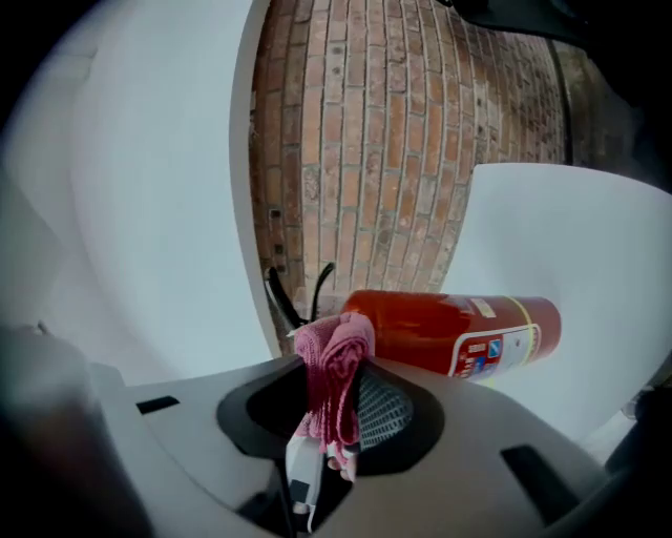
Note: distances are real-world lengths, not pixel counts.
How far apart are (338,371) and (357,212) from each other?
0.46 metres

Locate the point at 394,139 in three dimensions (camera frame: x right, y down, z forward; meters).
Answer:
(0.176, -0.389, 0.346)

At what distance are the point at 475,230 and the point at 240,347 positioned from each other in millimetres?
970

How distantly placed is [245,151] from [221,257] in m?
0.30

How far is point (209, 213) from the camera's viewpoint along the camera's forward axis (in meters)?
0.33

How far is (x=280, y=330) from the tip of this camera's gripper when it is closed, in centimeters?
71.2

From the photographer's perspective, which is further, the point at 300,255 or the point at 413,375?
the point at 300,255

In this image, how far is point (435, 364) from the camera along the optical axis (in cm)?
13.6

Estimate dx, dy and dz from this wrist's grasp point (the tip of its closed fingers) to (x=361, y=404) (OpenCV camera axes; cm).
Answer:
(2.6, 2.5, -2.4)

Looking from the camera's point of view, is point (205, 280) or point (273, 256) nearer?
point (205, 280)

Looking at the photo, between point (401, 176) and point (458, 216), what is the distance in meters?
0.24

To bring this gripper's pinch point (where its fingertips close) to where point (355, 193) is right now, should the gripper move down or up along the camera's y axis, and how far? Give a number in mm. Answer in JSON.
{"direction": "up", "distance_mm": 301}

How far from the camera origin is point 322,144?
369 millimetres

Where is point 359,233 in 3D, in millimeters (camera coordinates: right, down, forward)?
(90, -141, 493)

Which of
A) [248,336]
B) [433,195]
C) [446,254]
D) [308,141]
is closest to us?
[308,141]

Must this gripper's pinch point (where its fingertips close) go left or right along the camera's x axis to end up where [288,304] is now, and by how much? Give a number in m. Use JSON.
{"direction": "left", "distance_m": 0.041}

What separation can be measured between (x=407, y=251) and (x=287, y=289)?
0.47 meters

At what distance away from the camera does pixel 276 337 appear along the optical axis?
0.70 m

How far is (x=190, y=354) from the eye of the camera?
71.5 cm

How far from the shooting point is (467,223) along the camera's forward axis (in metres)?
0.41

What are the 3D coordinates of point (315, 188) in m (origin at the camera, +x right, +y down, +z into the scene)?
(-0.047, -0.265, 0.433)

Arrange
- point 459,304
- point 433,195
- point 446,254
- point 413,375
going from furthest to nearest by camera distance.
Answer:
point 446,254 → point 433,195 → point 459,304 → point 413,375

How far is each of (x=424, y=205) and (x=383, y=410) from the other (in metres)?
0.54

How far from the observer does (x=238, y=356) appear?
64.6 centimetres

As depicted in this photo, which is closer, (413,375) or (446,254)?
(413,375)

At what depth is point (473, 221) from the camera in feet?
1.28

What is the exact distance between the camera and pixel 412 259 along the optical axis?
0.52 meters
